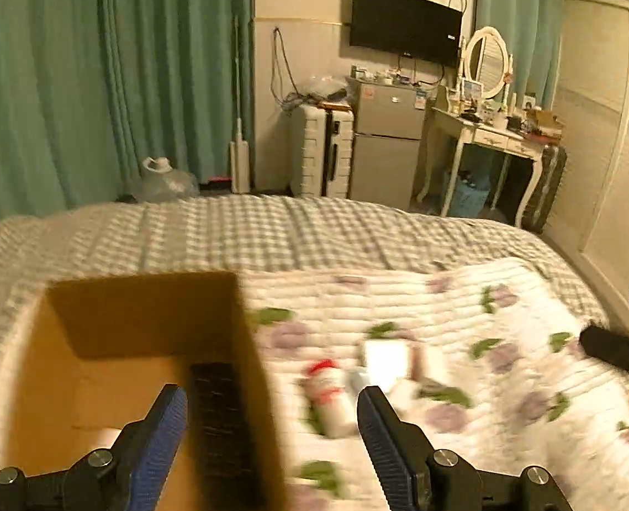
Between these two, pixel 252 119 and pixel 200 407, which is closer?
pixel 200 407

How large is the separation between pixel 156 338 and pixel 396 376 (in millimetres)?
257

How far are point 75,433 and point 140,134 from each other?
6.903 ft

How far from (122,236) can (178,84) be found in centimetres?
175.8

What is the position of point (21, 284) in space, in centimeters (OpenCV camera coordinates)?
(-37.6, 2.3, 32.0)

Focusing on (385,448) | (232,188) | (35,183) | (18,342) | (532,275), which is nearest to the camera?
(385,448)

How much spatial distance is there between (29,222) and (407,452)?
70.7cm

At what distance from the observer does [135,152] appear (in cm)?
193.5

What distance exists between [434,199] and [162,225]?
6.988 feet

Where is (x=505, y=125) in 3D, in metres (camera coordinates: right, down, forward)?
(1.237, -0.868, 1.828)

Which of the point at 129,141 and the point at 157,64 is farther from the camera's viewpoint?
the point at 129,141

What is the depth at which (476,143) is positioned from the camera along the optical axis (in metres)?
1.751

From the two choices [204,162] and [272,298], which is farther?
[204,162]

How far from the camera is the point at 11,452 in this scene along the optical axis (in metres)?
0.123

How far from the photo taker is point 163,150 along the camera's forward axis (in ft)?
6.522

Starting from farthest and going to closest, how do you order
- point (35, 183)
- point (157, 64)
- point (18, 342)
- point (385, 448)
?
point (157, 64)
point (35, 183)
point (18, 342)
point (385, 448)

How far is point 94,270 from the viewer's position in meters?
0.378

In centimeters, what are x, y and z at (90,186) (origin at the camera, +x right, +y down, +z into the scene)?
(-116.4, -41.3, 150.9)

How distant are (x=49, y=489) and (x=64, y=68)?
1.795 m

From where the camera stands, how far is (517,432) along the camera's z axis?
11.08 inches

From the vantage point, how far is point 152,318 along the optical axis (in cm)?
28.6

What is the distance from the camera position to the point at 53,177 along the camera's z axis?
1.125 meters

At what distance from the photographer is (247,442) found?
0.255m
